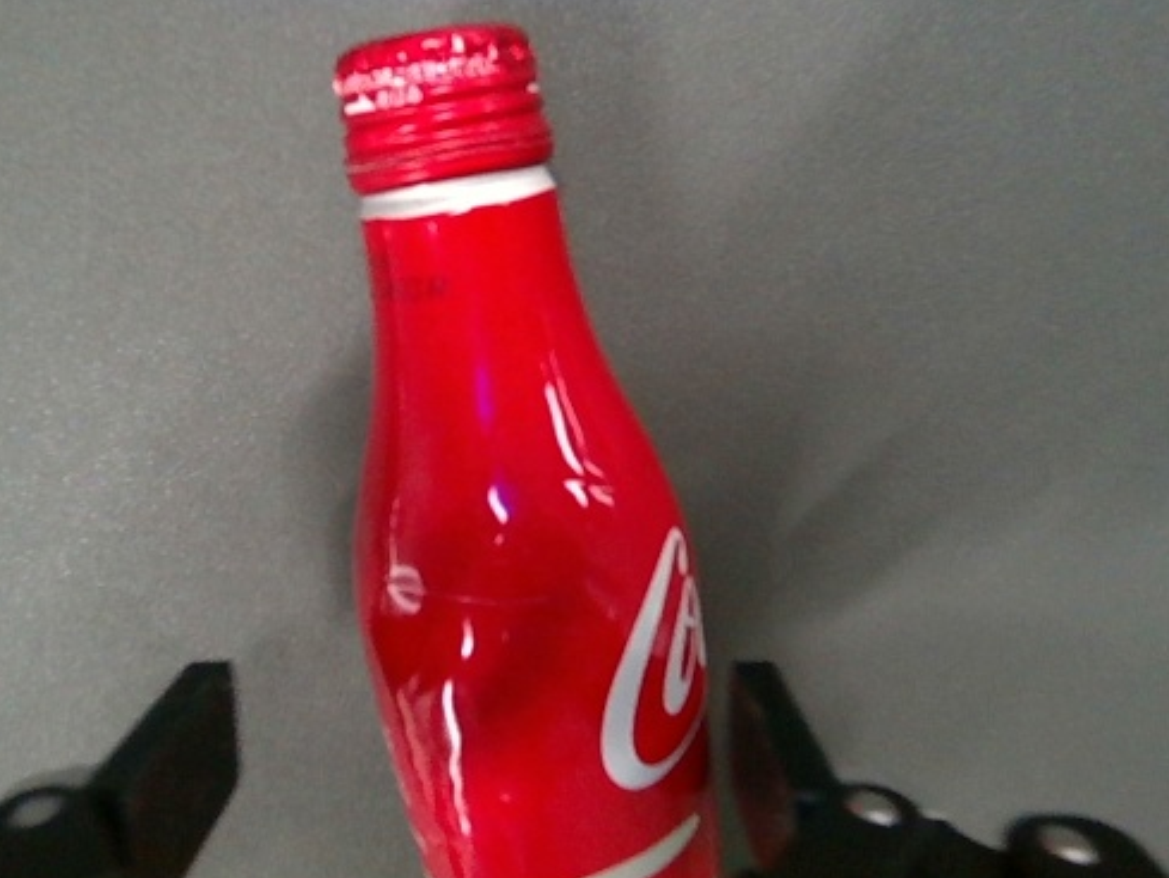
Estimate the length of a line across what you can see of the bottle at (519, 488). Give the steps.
Actual size ≈ 4.2 cm
Endpoints: (360, 509), (663, 471)
Size in the image = √((663 - 360)² + (509 - 471)²) = 305 px
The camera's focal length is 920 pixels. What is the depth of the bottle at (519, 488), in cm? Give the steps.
Depth = focal length × actual size / size in the image = 920 × 4.2 / 305 = 12.7 cm
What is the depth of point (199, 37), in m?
0.147
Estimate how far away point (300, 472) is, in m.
0.165
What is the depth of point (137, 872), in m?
0.108
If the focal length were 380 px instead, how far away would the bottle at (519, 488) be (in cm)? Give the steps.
Depth = focal length × actual size / size in the image = 380 × 4.2 / 305 = 5.2 cm
